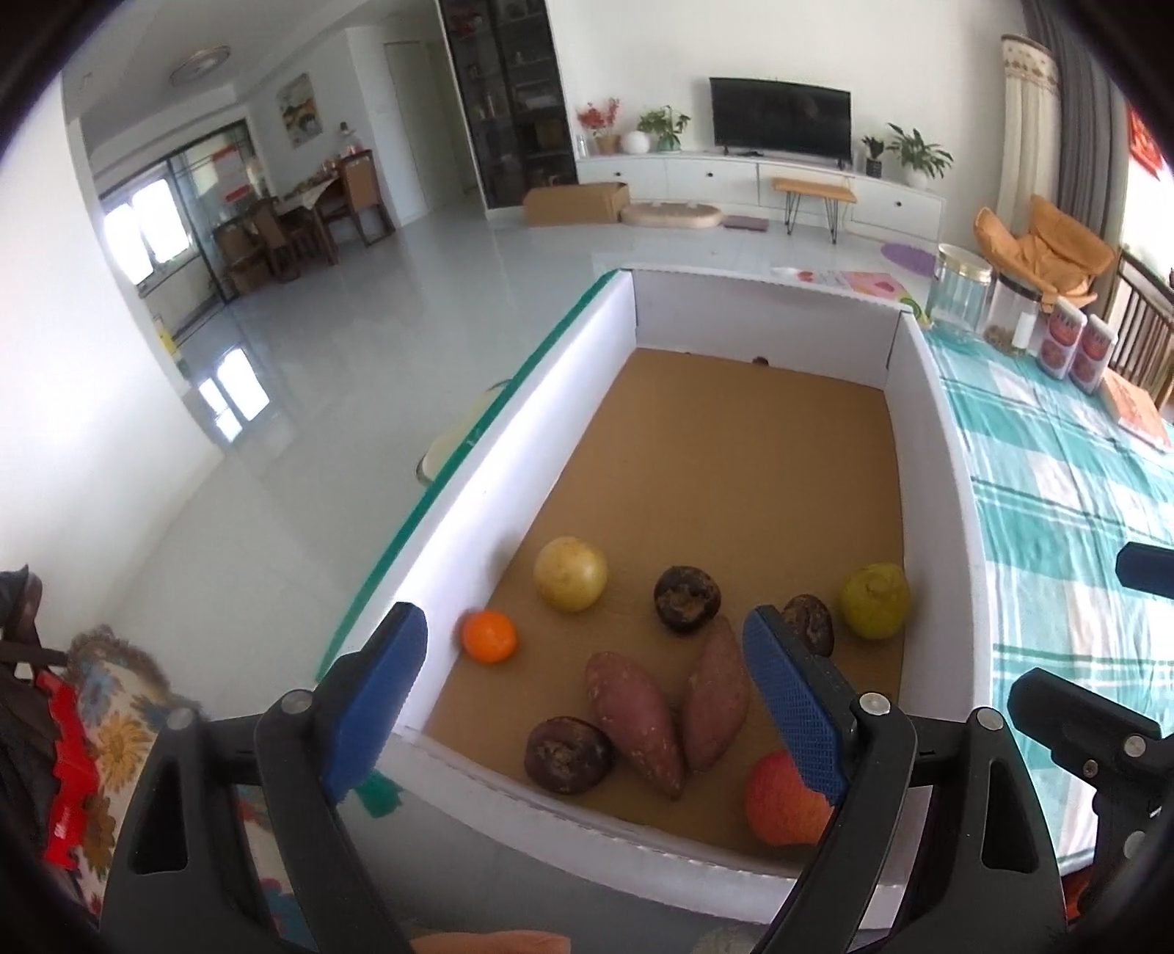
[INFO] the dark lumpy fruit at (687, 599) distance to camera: 264 mm
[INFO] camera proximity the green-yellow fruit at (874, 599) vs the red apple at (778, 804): the red apple
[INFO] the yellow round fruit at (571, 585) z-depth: 272 mm
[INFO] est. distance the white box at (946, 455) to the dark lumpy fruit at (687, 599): 198 mm
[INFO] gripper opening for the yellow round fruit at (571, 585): 47 mm
